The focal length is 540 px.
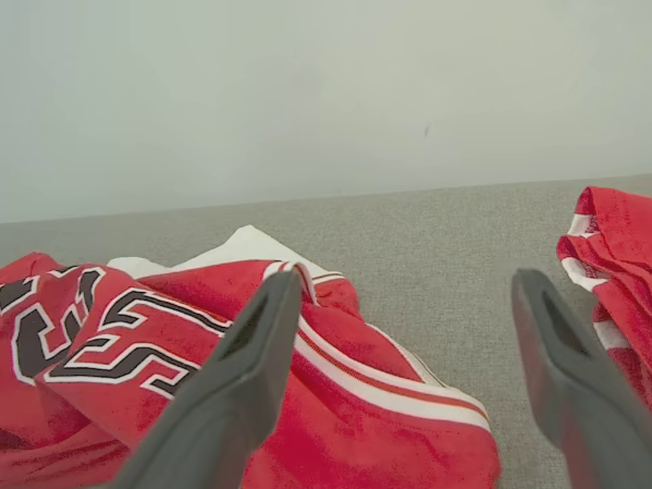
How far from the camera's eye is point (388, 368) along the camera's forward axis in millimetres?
247

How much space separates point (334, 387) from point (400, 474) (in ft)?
0.161

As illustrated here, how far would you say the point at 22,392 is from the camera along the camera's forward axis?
0.974ft

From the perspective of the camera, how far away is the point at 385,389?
24.1 cm

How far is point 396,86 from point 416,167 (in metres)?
0.097

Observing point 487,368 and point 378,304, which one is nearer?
point 487,368

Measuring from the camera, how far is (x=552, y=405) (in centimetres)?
7.9

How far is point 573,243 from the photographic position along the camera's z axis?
26.4 centimetres

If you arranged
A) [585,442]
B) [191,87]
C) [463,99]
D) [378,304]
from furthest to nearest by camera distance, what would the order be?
[191,87]
[463,99]
[378,304]
[585,442]

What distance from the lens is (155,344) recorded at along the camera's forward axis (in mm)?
253

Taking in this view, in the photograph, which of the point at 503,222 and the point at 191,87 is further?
the point at 191,87

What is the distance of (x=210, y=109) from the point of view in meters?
0.640

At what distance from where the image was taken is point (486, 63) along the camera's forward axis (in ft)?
1.745

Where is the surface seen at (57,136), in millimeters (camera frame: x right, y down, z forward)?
(-326, -133, 713)

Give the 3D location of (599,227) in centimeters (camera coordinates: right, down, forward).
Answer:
(14.4, -0.9, 26.3)

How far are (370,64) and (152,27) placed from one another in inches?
9.39

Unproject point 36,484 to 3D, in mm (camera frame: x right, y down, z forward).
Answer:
(-136, 114, 280)

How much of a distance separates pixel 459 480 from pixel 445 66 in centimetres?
44.3

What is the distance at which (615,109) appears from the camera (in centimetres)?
52.0

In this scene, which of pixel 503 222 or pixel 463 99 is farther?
pixel 463 99

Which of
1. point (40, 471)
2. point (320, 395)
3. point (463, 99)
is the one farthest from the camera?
point (463, 99)

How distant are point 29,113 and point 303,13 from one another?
1.224 feet

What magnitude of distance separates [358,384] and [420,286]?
10.9 cm
